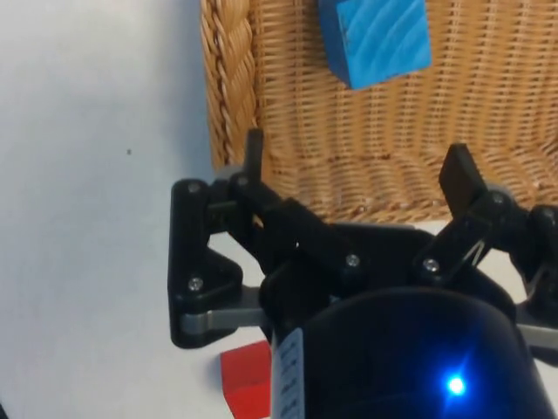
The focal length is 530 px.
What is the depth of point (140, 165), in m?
0.39
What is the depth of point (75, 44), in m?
0.34
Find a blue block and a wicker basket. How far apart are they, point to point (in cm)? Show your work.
Blue block: at (376, 39), depth ≈ 30.4 cm
Wicker basket: at (229, 86), depth ≈ 30.7 cm
Offset in the image plane ≈ 8.8 cm
Depth offset = 30.7 - 30.4 = 0.3 cm
Straight-line distance = √(offset in the image plane² + depth offset²) = √(8.8² + 0.3²) = 8.8 cm
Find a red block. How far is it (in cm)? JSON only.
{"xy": [248, 375], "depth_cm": 48.3}
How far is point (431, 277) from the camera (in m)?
0.13
